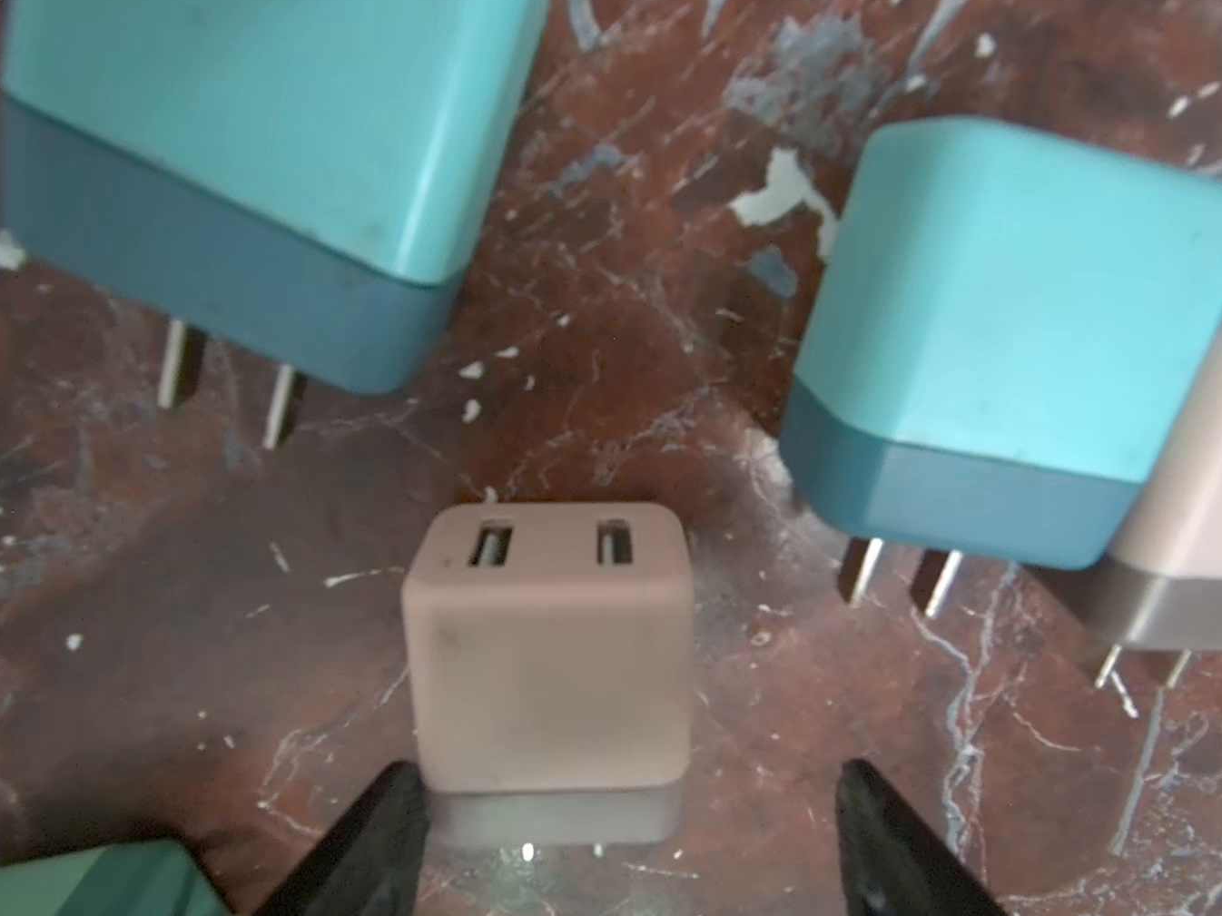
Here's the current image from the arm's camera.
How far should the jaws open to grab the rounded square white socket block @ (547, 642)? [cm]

3.9

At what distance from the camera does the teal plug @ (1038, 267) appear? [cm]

6.6

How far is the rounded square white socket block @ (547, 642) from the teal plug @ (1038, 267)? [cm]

7.2

